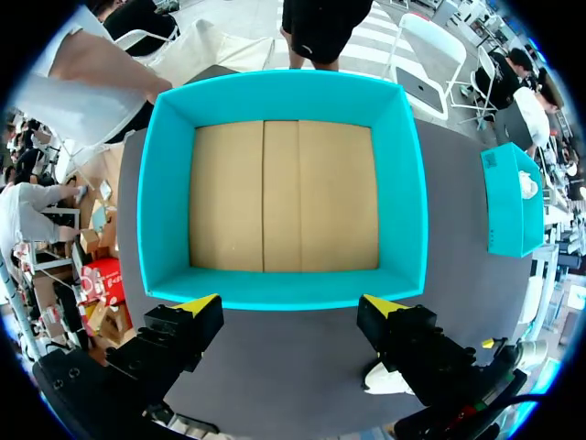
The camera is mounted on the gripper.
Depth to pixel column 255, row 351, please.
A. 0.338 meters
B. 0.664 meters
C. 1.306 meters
A
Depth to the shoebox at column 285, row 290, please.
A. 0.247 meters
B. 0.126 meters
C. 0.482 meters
A
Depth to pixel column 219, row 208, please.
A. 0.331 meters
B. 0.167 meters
A
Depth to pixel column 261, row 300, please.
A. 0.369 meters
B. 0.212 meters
B
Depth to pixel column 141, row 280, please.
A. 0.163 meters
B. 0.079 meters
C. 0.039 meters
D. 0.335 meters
D
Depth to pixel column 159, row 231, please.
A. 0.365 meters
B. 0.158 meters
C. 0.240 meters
C
